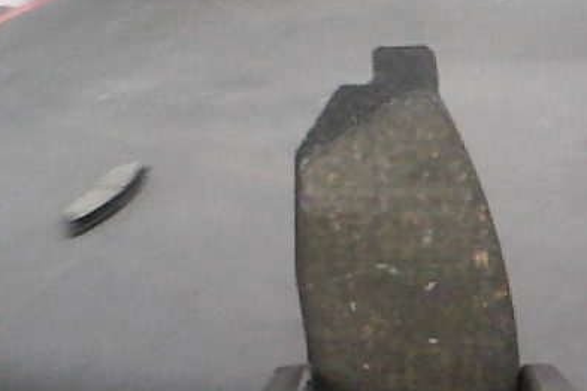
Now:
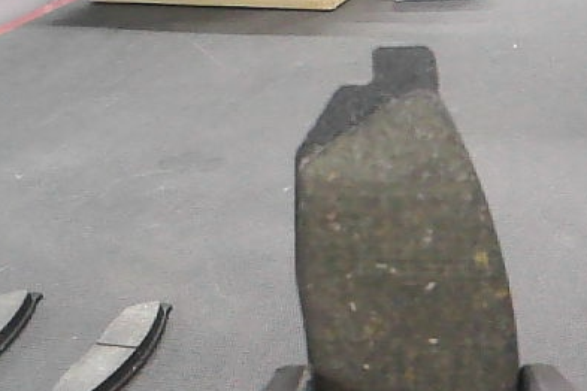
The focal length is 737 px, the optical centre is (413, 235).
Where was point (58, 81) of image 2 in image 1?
[114, 32]
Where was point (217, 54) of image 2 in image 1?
[247, 10]
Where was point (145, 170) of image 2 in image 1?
[207, 90]
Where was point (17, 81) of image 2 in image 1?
[77, 33]
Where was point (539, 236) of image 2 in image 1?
[527, 121]
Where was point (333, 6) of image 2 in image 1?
out of view
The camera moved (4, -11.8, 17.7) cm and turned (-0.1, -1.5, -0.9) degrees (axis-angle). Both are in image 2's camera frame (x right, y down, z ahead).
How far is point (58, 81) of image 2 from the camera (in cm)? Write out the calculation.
Match in image 1: (114, 32)
Lens distortion: small
Corrected for the turn = (114, 32) rotated by (0.1, 1.5, 0.9) degrees = (139, 28)
Shift in x = 139 - 58 = 81 px
Pixels from centre = 139 - 413 = -274 px
Depth = (focal length * move right - pixels from centre * move ahead) / shift = (737 * 4 - (-274) * 17.7) / 81 = (2948 - (-4849.8)) / 81 = 7797.8 / 81 = 96.3 cm
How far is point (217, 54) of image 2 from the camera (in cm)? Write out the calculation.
Match in image 1: (247, 10)
Lens distortion: small
Corrected for the turn = (247, 10) rotated by (0.1, 1.5, 0.9) degrees = (271, 7)
Shift in x = 271 - 217 = 54 px
Pixels from centre = 271 - 413 = -142 px
Depth = (focal length * move right - pixels from centre * move ahead) / shift = (737 * 4 - (-142) * 17.7) / 54 = (2948 - (-2513.4)) / 54 = 5461.4 / 54 = 101.1 cm
